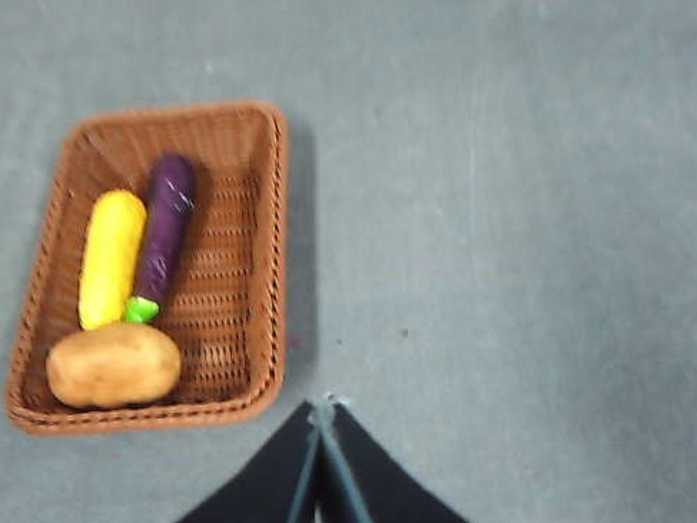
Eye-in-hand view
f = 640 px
(1) Of the basket @ (152,268) and pixel (407,138), which one is farther from the camera?
Solution: pixel (407,138)
(2) Which sits closer to the camera, pixel (122,407) or pixel (587,102), in this frame?
Solution: pixel (122,407)
(3) Check which of pixel (12,202) and pixel (318,331) is farther from the camera.
Solution: pixel (12,202)
(4) How much distance lies between the worktop @ (518,205) and the basket @ (152,268), point to point, in millimetres? No need to be exact. Don't use digits.
Solution: three hundred thirteen millimetres
(5) Any idea how far pixel (407,138) is from pixel (12,202), in millimetres? No need to be exact. Don't use digits.
Solution: three hundred seventy-three millimetres
(6) From where this photo was taken, how far away is pixel (503,463), in millimetres? No need to be exact. Don't use digits.
Solution: four hundred fifty-six millimetres
